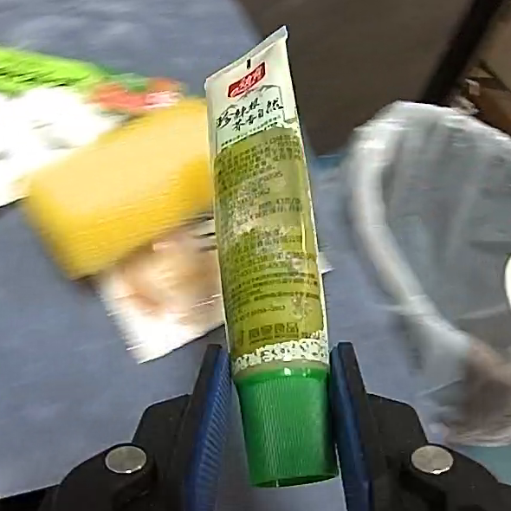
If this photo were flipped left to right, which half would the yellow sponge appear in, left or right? right
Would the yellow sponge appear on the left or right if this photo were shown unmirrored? left
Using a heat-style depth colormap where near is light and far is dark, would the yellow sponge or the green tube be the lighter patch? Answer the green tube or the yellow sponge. the green tube
